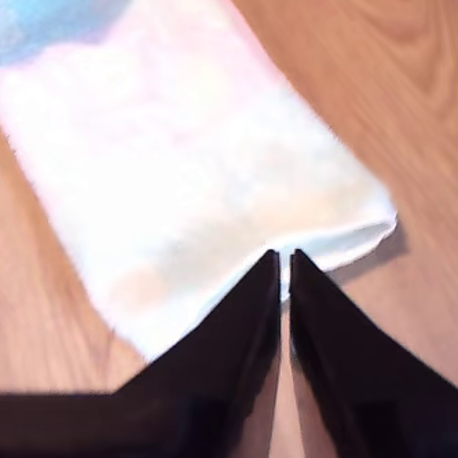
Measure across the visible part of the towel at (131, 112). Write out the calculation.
Actual span ≈ 12.0 cm
Edge pixels: (24, 170), (258, 46)
Span in the image = √((258 - 24)² + (170 - 46)²) = 265 px
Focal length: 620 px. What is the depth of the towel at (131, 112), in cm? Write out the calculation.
Depth = focal length × actual span / span in the image = 620 × 12.0 / 265 = 28.1 cm
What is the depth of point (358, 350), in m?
0.088
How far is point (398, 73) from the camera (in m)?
0.304
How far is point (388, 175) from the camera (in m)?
0.278
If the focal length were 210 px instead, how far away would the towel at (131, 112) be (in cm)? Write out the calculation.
Depth = focal length × actual span / span in the image = 210 × 12.0 / 265 = 9.5 cm
